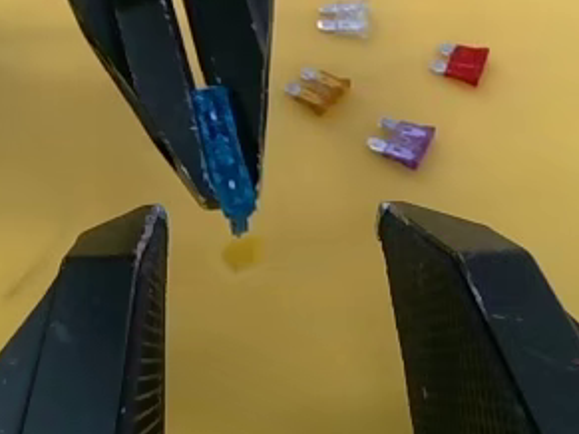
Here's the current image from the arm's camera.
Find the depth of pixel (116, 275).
7.4 cm.

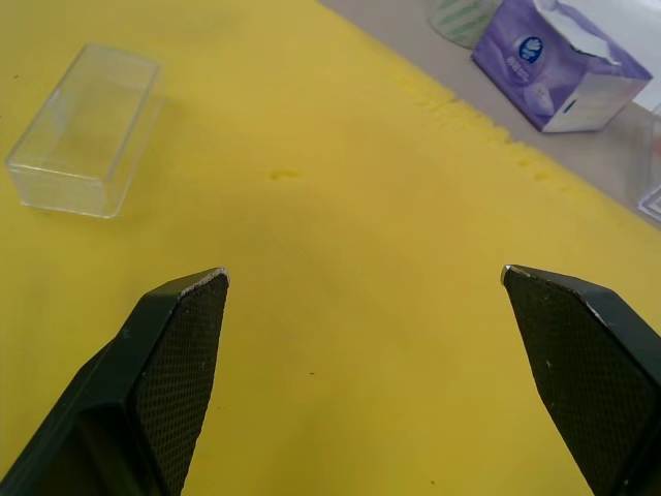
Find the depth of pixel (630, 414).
6.0 cm.

